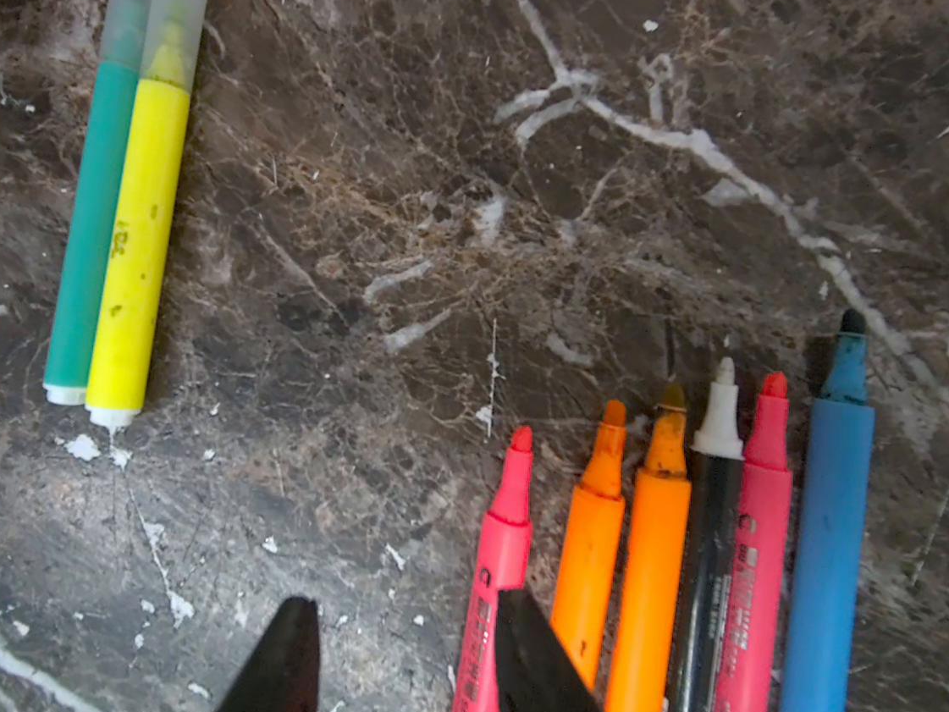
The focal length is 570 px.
[request] Could you tell me how far to the left or right the green pen at (86,218) is from the fingers (centimeters)? Leave out the unit. Count right as positive.
[reply] -9.8
[request] What's the approach-axis offset to the green pen at (86,218) from the fingertips (centimeters)? Leave out the unit.
[reply] 10.2
[request] How far must the end effector move forward until its tips are level with the yellow pen at (136,235) (centimeters)? Leave out the unit.
[reply] 9.8
[request] sideways + vertical offset from gripper axis to the yellow pen at (136,235)
Measure in centimeters. Leave out the unit. Positive means right and up.
[reply] (-8.2, +2.8)
